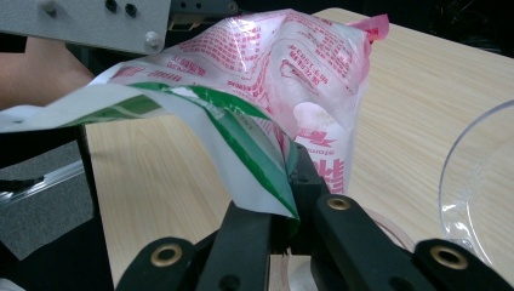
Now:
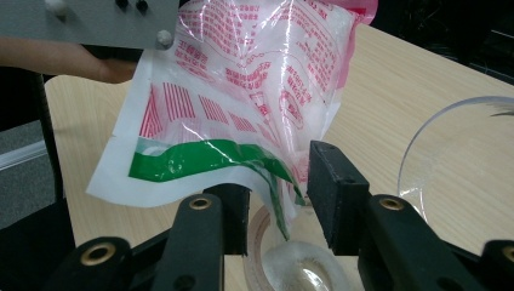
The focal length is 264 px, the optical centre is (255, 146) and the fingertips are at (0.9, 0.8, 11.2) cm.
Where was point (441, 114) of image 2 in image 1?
[488, 116]
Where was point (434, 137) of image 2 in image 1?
[482, 141]
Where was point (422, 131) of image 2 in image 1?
[466, 135]
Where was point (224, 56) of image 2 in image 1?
[227, 71]
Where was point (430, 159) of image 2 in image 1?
[478, 165]
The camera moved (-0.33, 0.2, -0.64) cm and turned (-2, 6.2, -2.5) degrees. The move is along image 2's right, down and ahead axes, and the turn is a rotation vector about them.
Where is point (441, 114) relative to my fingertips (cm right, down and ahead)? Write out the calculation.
Match in image 1: (488, 116)
Lens distortion: small
With the camera's turn undone = (488, 116) rotated by (2, -6.2, 2.5) degrees = (443, 118)
Parallax in y = 118 − 114 = 4 px, too small to triangulate
Estimated depth ≈ 11.7 cm
Right of the camera = (x − centre x) × depth ÷ focal length = (441 − 255) × 11.7 ÷ 264 = 8.2 cm
Down from the camera = (y − centre y) × depth ÷ focal length = (114 − 146) × 11.7 ÷ 264 = -1.4 cm
From the fingertips = (right, down, depth) − fingertips = (8.2, -1.4, 11.7) − (0.9, 0.8, 11.2) = (7.3, -2.2, 0.5) cm
Between the fingers? no
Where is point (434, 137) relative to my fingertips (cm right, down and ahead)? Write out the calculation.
Match in image 1: (482, 141)
Lens distortion: small
With the camera's turn undone = (482, 141) rotated by (2, -6.2, 2.5) degrees = (437, 141)
Parallax in y = 141 − 137 = 4 px, too small to triangulate
Estimated depth ≈ 12.8 cm
Right of the camera = (x − centre x) × depth ÷ focal length = (434 − 255) × 12.8 ÷ 264 = 8.7 cm
Down from the camera = (y − centre y) × depth ÷ focal length = (137 − 146) × 12.8 ÷ 264 = -0.4 cm
From the fingertips = (right, down, depth) − fingertips = (8.7, -0.4, 12.8) − (0.9, 0.8, 11.2) = (7.8, -1.2, 1.6) cm
Between the fingers? no
